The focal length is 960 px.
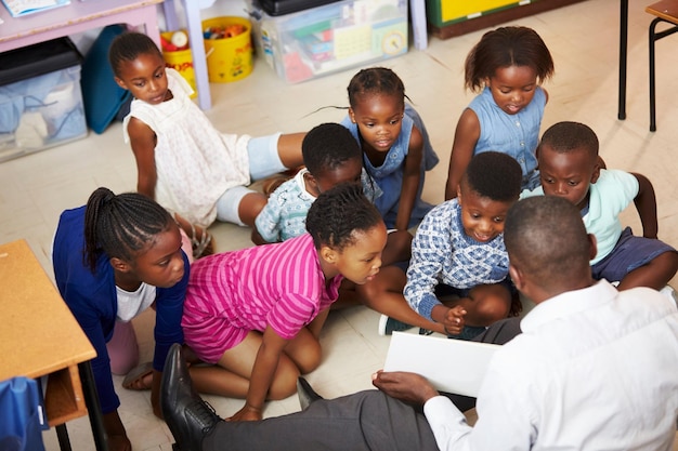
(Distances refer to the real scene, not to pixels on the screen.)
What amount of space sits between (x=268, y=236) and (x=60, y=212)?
848mm

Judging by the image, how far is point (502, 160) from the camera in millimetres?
2242

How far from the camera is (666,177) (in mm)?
3068

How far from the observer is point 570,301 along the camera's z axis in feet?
4.96

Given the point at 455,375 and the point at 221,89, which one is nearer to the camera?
the point at 455,375

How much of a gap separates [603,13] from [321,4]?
128 cm

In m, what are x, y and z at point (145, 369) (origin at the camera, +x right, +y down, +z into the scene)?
(-0.49, 0.37, 2.45)

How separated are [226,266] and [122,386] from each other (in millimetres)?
431

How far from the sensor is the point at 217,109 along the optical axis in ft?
12.1

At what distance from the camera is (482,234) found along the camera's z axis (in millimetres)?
2277

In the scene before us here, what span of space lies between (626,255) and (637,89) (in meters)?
1.30

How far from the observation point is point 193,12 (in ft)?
11.6

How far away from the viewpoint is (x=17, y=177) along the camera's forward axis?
336 cm

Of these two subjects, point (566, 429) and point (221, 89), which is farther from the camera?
point (221, 89)

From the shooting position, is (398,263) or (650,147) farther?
(650,147)

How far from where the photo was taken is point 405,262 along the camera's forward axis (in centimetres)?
269

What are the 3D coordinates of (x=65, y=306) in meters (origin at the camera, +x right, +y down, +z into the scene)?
(-0.49, 0.15, 1.73)

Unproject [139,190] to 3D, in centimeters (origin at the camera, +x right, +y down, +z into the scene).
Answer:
(-61, -11, 294)

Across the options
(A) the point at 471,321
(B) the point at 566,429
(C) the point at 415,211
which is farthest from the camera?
(C) the point at 415,211

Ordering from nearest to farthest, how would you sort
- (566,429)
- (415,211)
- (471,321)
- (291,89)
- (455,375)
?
(566,429)
(455,375)
(471,321)
(415,211)
(291,89)

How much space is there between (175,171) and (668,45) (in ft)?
6.89

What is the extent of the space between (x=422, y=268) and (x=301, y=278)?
1.30ft

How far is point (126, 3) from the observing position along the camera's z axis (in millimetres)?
3324
